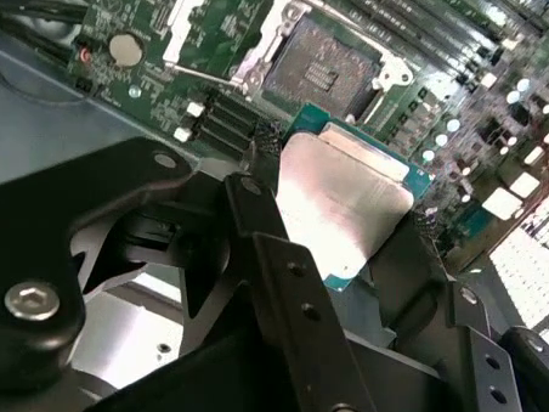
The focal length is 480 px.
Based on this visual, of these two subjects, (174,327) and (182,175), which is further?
(174,327)

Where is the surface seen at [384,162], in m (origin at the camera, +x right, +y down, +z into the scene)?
(0.032, -0.013, 0.138)

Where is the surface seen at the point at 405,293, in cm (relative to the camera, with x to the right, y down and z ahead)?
(3.6, 2.4, 13.1)

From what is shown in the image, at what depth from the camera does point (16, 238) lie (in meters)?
0.072

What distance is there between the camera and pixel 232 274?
3.59 inches

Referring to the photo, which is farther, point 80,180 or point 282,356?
point 80,180

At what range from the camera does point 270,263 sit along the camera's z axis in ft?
0.276

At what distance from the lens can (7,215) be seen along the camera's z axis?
7.5 cm

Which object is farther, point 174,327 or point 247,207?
point 174,327

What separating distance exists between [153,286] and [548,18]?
0.907 ft

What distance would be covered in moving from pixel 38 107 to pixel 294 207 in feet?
0.697

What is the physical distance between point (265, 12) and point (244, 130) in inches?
3.01

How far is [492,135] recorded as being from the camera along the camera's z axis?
1.069 ft

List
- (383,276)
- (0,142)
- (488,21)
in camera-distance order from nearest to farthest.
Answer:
(383,276)
(0,142)
(488,21)

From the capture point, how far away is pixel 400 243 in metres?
0.143

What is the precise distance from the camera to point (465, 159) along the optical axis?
0.336 metres

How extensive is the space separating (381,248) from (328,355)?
3.35 inches

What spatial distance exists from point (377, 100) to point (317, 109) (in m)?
0.198

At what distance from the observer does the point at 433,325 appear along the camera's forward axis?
10.9cm

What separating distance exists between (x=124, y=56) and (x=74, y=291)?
274 mm

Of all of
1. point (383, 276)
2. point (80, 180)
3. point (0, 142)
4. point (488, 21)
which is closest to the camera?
point (80, 180)

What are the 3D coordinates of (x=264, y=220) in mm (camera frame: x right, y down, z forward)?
(-2, 3, 101)

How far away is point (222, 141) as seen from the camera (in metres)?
0.341
